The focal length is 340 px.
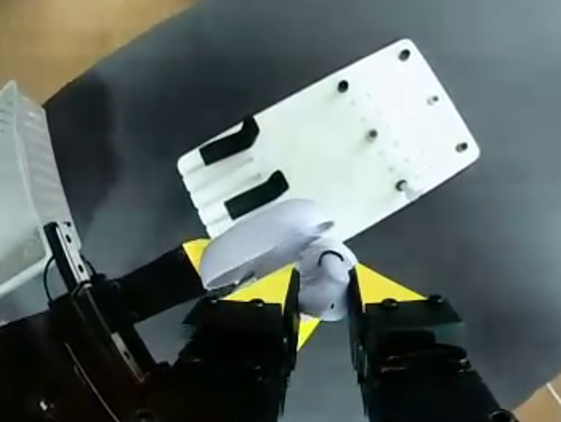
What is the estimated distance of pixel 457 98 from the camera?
328 millimetres

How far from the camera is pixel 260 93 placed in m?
0.359

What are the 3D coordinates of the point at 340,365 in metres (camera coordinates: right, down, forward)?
(0.060, 0.175, 0.350)

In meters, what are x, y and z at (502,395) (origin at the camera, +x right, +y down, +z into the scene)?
(0.265, 0.259, 0.324)

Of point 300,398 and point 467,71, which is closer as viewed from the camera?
point 467,71

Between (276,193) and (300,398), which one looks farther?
(300,398)

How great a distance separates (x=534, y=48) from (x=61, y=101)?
0.659 meters

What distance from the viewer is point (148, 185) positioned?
378 millimetres

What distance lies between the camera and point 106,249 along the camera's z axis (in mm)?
387

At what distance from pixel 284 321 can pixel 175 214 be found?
30.6 centimetres

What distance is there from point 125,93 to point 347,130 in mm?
280

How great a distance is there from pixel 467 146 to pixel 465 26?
0.159m

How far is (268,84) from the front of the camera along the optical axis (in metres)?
0.357

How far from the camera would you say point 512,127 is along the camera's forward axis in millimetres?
319

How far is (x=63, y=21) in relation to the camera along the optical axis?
4.163 ft

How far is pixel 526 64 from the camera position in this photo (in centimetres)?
31.3

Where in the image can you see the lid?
(250, 239)
